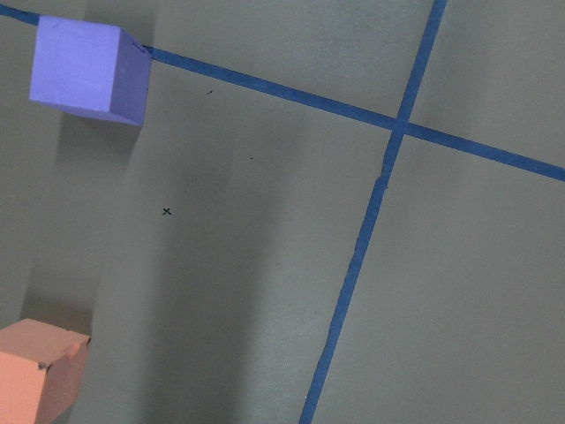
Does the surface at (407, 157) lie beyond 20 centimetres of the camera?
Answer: yes
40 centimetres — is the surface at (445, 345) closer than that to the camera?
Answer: yes
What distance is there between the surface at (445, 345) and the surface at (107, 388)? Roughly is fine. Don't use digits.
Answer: twenty-nine centimetres
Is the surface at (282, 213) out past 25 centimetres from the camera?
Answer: yes
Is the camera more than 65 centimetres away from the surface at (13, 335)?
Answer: no
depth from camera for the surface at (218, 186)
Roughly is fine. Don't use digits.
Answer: thirty-four centimetres
